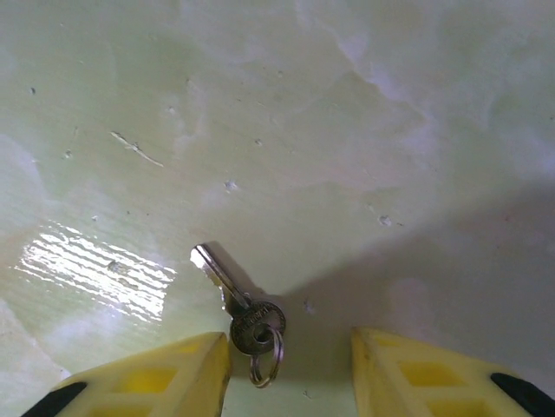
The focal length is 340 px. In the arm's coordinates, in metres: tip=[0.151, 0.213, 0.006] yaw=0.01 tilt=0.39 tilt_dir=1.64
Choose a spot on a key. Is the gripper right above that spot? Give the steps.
Key: pixel (238, 300)
Where the gripper would land: (286, 341)
Offset right in the image ≈ -0.013 m
Offset up in the image ≈ 0.012 m
Image right, in the arm's axes = (cos(yaw), sin(yaw)) = (cos(0.01), sin(0.01)) = (1.000, 0.010)
Image up, in the arm's axes = (-sin(yaw), cos(yaw)) = (-0.010, 1.000)
Move = offset right × image right + offset up × image up = -0.013 × (1.000, 0.010) + 0.012 × (-0.010, 1.000) = (-0.013, 0.012) m
Target = tip + move = (0.151, 0.213) + (-0.013, 0.012) = (0.138, 0.225) m
Length of the move = √((-0.013)² + 0.012²) = 0.018 m
Lined up (within 0.02 m)? 0.018 < 0.02, so yes
